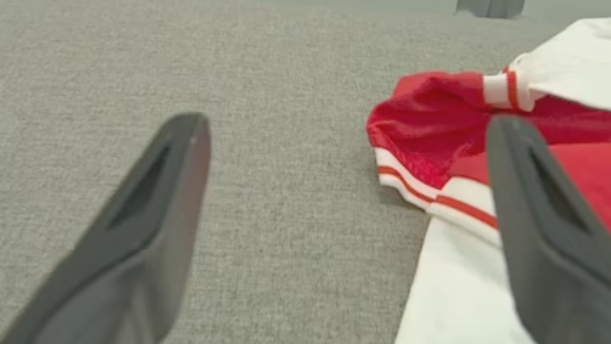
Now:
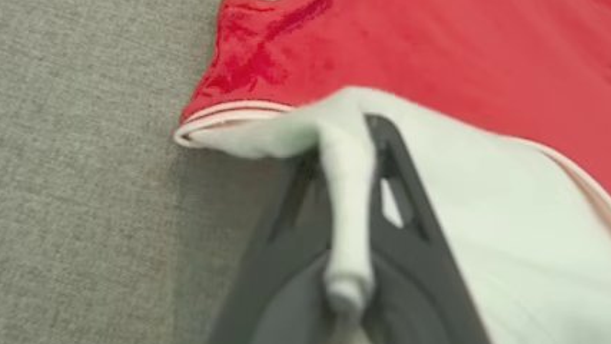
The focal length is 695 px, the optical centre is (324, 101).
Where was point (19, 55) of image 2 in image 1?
[207, 256]
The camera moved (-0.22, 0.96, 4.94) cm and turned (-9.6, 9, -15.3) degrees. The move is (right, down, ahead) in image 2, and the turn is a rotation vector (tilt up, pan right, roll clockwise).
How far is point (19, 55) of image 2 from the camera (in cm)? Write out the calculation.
Match in image 1: (207, 256)
Lens distortion: small
With the camera's turn undone = (207, 256) rotated by (9.6, -9, 15.3) degrees = (72, 91)
Shift in x = 72 − 19 = 53 px
Pixels from centre = 72 − 324 = -252 px
Depth = (focal length × move right − pixels from centre × move ahead) / shift = (695 × (-0.22) − (-252) × 4.94) / 53 = (-152.9 − (-1244.88)) / 53 = 1091.98 / 53 = 20.6 cm
